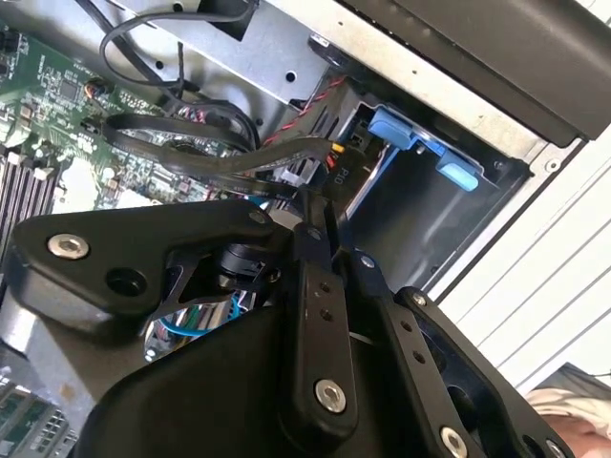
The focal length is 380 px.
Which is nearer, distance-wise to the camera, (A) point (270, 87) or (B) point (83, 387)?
(B) point (83, 387)

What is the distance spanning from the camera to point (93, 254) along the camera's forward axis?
0.238 feet

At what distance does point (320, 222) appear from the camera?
0.447 feet

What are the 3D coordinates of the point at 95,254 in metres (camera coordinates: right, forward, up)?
(-0.040, 0.073, -0.005)

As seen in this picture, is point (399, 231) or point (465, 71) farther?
point (399, 231)

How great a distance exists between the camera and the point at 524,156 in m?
0.133

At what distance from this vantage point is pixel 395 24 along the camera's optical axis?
116 millimetres

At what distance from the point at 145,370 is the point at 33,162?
0.965ft

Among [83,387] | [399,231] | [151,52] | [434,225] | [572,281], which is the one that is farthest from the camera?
[572,281]

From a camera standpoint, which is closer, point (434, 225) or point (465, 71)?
point (465, 71)

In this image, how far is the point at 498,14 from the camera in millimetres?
115

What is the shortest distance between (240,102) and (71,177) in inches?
6.01

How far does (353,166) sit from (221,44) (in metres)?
0.094

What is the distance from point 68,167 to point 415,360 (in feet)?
1.033

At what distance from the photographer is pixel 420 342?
0.091 metres

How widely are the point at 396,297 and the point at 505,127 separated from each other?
0.070 metres

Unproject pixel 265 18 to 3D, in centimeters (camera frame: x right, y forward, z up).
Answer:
(-1.8, 17.8, 9.9)

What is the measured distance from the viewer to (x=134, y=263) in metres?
0.075

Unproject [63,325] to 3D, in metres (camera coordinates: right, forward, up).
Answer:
(-0.043, 0.066, -0.017)

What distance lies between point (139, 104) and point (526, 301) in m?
0.379

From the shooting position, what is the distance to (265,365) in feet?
0.246

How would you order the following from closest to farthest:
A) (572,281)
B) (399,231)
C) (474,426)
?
1. (474,426)
2. (399,231)
3. (572,281)

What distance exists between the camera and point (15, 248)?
0.065 meters
